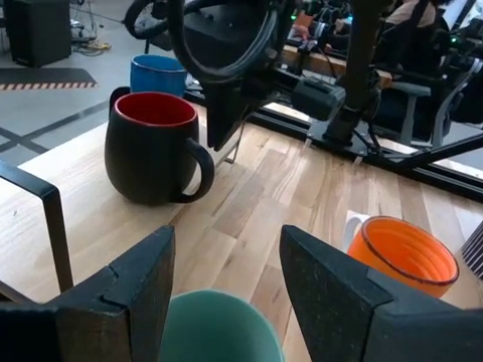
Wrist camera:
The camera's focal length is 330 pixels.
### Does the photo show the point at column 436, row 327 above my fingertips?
no

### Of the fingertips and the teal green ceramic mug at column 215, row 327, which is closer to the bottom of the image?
the teal green ceramic mug at column 215, row 327

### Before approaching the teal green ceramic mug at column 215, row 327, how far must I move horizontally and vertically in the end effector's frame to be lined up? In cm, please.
left by 0.1 centimetres and down by 12.4 centimetres

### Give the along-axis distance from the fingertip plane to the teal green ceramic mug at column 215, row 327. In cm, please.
9.1 centimetres

